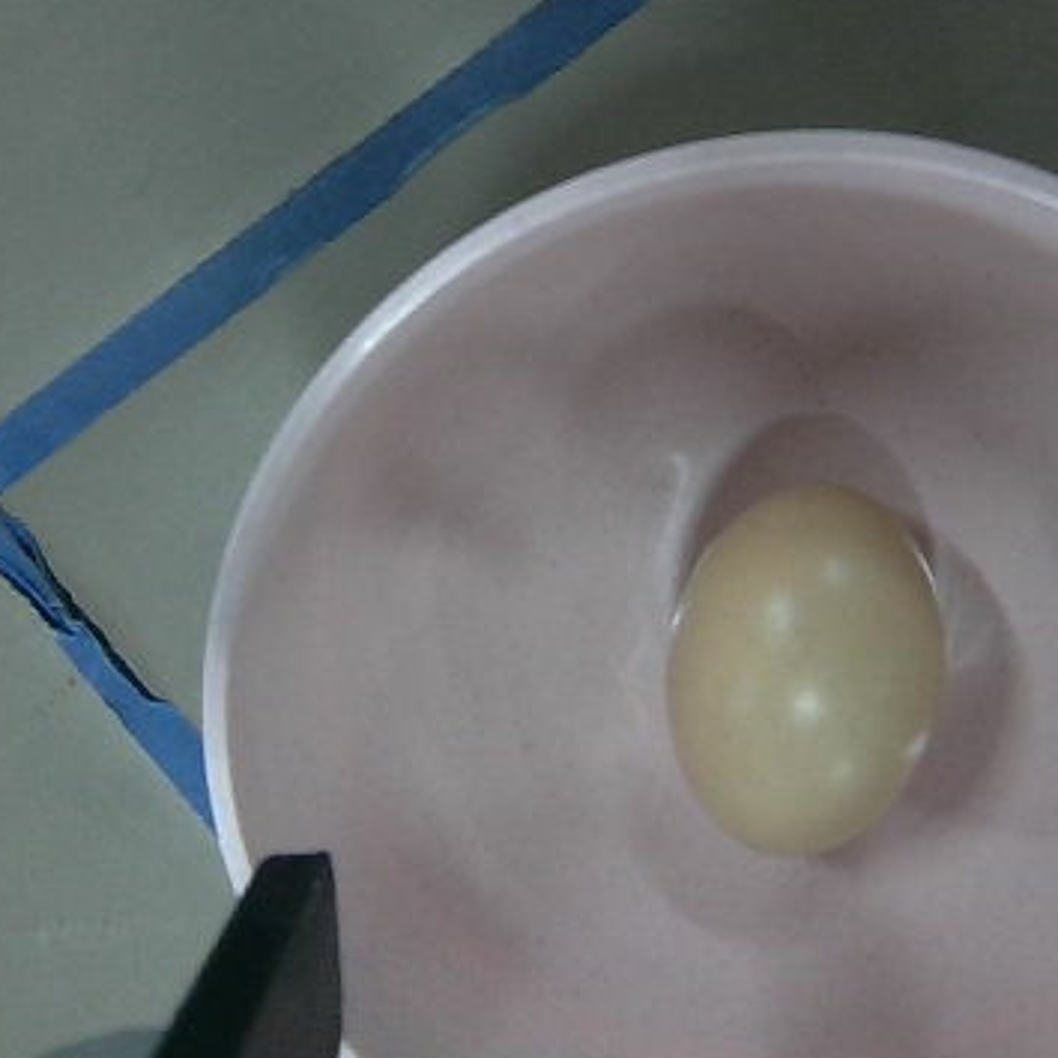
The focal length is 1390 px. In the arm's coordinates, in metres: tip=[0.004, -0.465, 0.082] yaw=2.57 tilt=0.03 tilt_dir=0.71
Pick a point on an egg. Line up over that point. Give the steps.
Egg: at (811, 641)
Going straight down, the gripper lands at: (723, 720)
Error right in the image ≈ 0.013 m
Error up in the image ≈ 0.013 m
Image right, in the arm's axes = (cos(yaw), sin(yaw)) = (cos(2.57), sin(2.57)) = (-0.841, 0.541)
Image up, in the arm's axes = (-sin(yaw), cos(yaw)) = (-0.541, -0.841)
Move = error right × image right + error up × image up = 0.013 × (-0.841, 0.541) + 0.013 × (-0.541, -0.841) = (-0.018, -0.004) m
New position = tip + move = (0.004, -0.465) + (-0.018, -0.004) = (-0.014, -0.469) m
Distance to move = √((-0.018)² + (-0.004)²) = 0.018 m
Lined up already (within 0.02 m)? 0.018 < 0.02, so yes
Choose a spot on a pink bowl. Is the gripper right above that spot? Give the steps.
Pink bowl: at (930, 327)
Going straight down, the gripper lands at: (723, 720)
Error right in the image ≈ 0.032 m
Error up in the image ≈ 0.059 m
Image right, in the arm's axes = (cos(yaw), sin(yaw)) = (cos(2.57), sin(2.57)) = (-0.841, 0.541)
Image up, in the arm's axes = (-sin(yaw), cos(yaw)) = (-0.541, -0.841)
Move = error right × image right + error up × image up = 0.032 × (-0.841, 0.541) + 0.059 × (-0.541, -0.841) = (-0.059, -0.032) m
New position = tip + move = (0.004, -0.465) + (-0.059, -0.032) = (-0.055, -0.497) m
Distance to move = √((-0.059)² + (-0.032)²) = 0.067 m
Lined up (within 0.02 m)? 0.067 ≥ 0.02, so no
